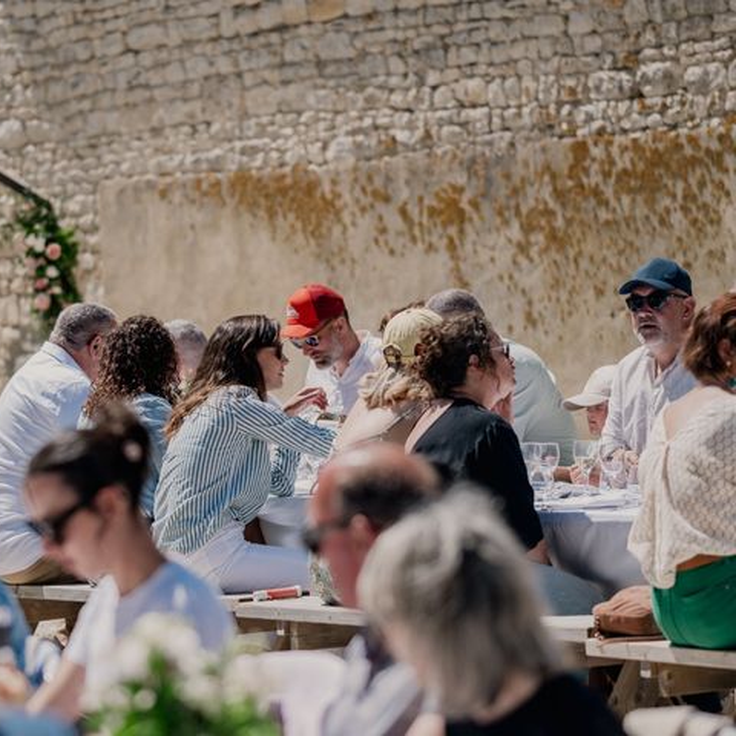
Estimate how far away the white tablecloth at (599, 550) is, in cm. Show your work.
Opposite edges: (539, 512), (634, 511)
True span ≈ 30.6 cm
Apparent span = √((634 − 539)² + (512 − 511)²) = 95 px
Focal length ≈ 2770 px
Distance = focal length × true span / apparent span = 2770 × 30.6 / 95 = 892.2 cm
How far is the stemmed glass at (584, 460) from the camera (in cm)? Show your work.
Opposite edges: (589, 440), (583, 484)
True span ≈ 16.9 cm
Apparent span = √((589 − 583)² + (484 − 440)²) = 44 px
Distance = focal length × true span / apparent span = 2770 × 16.9 / 44 = 1063.9 cm
